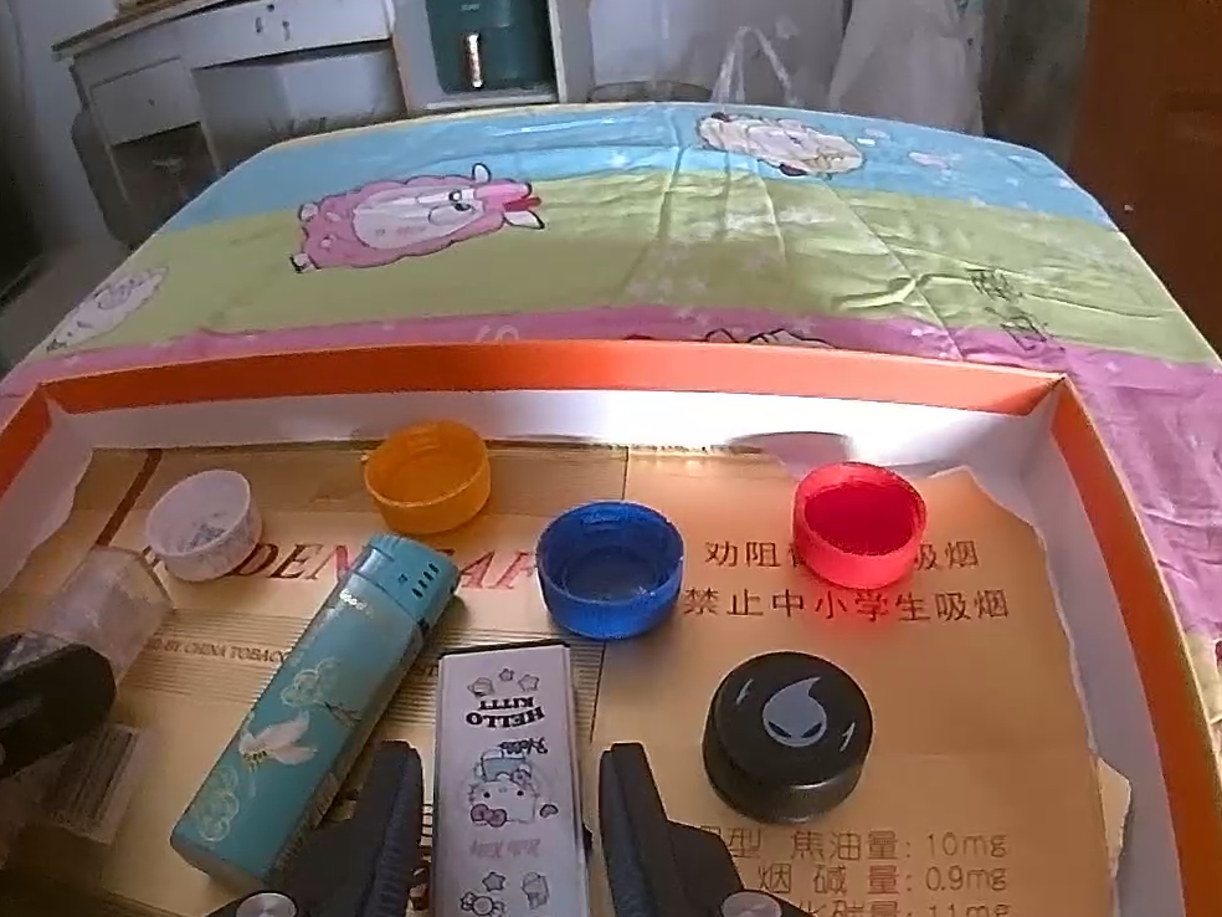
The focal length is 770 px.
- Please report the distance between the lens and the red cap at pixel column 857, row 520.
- 6.3 inches
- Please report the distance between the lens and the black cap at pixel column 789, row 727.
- 4.8 inches
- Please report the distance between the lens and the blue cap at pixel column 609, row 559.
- 6.3 inches
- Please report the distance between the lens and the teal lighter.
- 5.3 inches
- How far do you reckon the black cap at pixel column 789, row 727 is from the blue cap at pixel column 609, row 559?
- 2.1 inches
